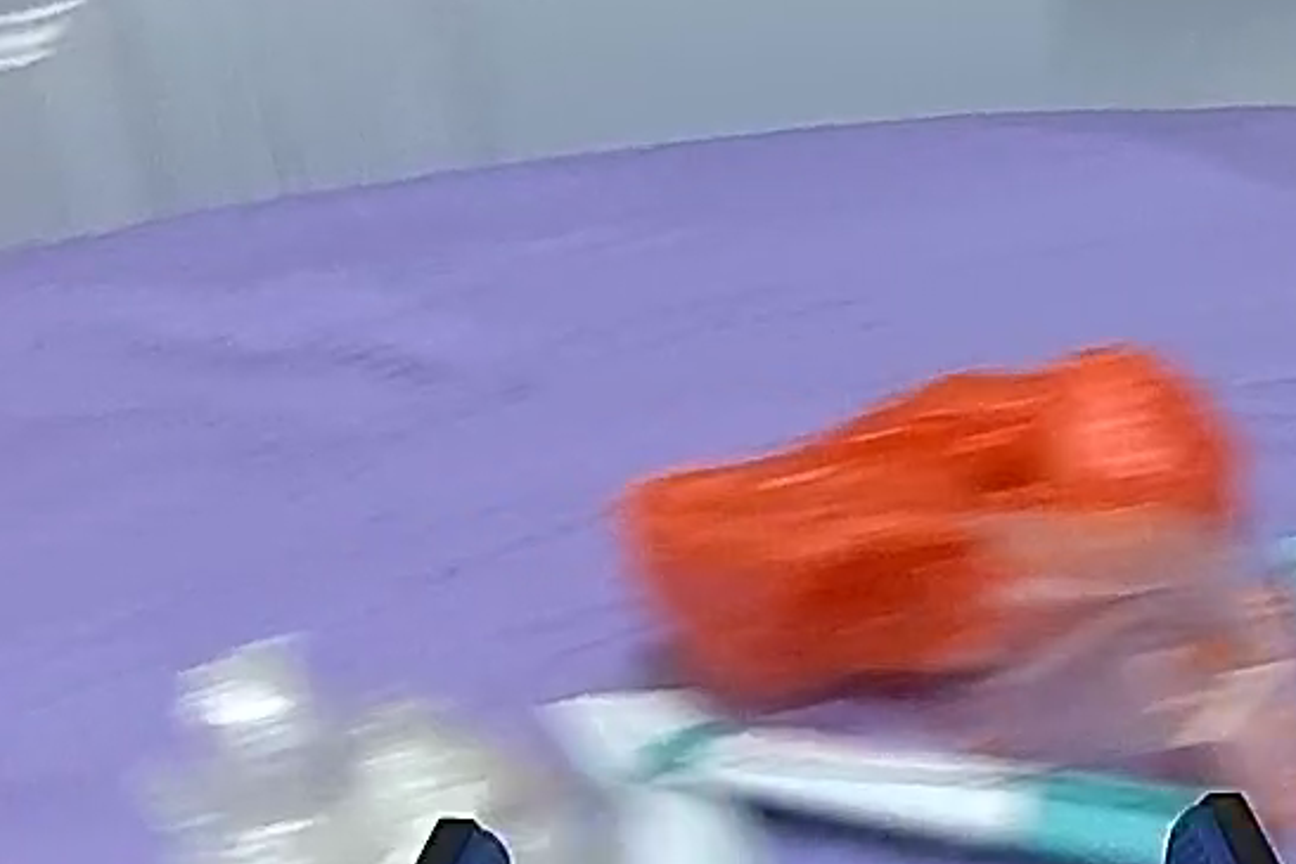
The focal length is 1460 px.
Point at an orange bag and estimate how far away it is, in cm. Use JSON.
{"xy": [847, 557], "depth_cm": 20.8}
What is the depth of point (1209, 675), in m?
0.196
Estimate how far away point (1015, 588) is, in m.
0.195
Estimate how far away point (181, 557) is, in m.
0.277
